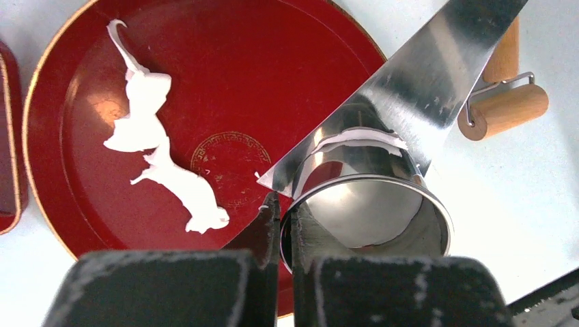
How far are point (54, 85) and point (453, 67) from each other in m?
0.258

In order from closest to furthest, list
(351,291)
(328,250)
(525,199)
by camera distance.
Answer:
1. (351,291)
2. (328,250)
3. (525,199)

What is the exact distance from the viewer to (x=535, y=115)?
23.3 centimetres

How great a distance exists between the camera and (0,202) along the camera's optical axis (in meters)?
0.255

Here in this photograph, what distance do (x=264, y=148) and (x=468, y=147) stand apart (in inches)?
7.38

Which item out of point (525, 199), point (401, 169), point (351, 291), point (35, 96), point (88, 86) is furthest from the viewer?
point (525, 199)

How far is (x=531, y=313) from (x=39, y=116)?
527 millimetres

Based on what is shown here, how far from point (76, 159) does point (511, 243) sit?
42.9 cm

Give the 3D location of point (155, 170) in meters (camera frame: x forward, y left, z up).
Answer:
(0.245, 0.114, -0.006)

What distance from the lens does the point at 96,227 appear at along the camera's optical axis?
266mm

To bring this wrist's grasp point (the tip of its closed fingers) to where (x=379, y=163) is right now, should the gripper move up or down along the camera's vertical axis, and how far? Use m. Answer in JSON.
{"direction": "up", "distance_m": 0.019}

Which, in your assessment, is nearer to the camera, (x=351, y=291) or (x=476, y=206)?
(x=351, y=291)

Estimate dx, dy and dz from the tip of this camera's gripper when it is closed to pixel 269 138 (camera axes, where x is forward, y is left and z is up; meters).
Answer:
(0.101, 0.017, 0.041)

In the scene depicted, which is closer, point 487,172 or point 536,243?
point 487,172

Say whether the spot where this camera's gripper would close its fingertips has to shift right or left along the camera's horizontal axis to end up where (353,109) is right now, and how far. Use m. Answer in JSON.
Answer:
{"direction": "right", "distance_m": 0.028}

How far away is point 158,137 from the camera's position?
0.238 m

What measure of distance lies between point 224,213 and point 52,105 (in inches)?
6.16

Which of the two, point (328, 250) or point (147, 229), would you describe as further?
point (147, 229)

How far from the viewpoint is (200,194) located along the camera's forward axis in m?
0.255

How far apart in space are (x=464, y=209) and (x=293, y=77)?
214 millimetres

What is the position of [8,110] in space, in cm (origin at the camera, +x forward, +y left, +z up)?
(21.2, 20.6, 3.9)

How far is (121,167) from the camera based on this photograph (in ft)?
0.821

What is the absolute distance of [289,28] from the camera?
0.734 ft

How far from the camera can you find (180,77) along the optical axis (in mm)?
230

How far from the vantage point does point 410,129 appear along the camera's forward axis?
5.00 inches

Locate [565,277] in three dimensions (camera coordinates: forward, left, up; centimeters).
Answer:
(33.2, -31.1, -13.0)

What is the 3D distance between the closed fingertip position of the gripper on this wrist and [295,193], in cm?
2.5
